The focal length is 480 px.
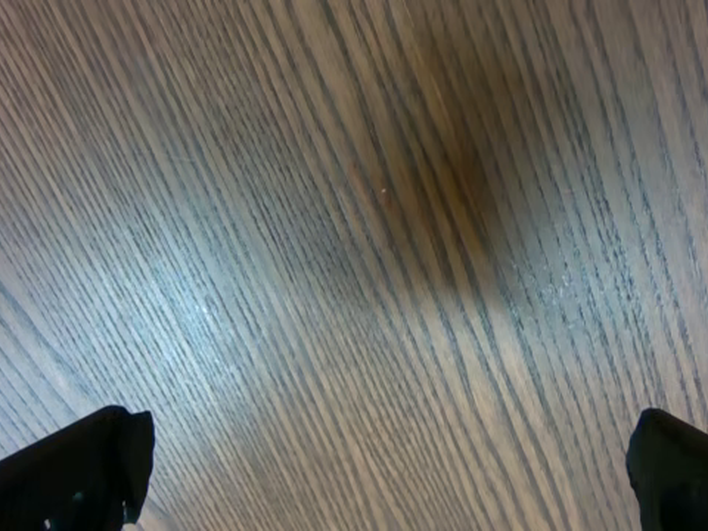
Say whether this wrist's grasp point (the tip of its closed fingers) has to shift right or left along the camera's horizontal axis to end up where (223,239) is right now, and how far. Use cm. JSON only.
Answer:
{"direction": "left", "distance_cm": 4.7}

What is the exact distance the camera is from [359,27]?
141mm

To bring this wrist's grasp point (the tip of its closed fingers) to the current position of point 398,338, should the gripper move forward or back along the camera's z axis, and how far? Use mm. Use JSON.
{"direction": "forward", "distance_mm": 74}

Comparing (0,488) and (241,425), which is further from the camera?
(241,425)

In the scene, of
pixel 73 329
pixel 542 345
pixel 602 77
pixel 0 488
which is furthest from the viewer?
pixel 73 329

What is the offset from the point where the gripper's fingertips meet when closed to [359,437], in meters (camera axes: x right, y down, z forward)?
(-0.001, 0.032, 0.088)

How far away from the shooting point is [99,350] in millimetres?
187

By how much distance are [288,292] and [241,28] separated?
0.085 metres

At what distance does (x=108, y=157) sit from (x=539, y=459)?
0.188m

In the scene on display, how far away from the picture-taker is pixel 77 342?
18.7cm

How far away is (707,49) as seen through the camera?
0.130 metres

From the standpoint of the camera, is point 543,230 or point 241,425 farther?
point 241,425

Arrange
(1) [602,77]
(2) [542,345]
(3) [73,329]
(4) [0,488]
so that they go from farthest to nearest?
(3) [73,329] → (2) [542,345] → (1) [602,77] → (4) [0,488]

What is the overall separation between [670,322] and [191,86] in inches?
6.84

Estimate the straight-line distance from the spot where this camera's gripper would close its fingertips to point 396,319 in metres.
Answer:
0.074

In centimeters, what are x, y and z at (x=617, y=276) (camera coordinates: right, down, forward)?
(8.6, 0.4, 15.2)

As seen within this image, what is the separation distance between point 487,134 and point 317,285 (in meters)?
0.074

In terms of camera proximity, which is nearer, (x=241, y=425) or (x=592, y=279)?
(x=592, y=279)

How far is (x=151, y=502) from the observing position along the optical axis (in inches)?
8.16

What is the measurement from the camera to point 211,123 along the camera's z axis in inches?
6.09

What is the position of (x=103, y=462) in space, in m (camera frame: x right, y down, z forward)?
(-0.043, 0.034, 0.083)

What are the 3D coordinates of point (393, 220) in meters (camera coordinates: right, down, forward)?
(0.013, -0.015, 0.156)

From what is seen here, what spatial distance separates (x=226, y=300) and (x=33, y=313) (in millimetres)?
78

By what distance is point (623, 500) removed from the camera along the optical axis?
17.8 centimetres

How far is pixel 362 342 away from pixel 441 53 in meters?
0.098

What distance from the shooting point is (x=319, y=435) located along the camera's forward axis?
0.610ft

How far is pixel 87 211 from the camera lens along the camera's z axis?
17.0 cm
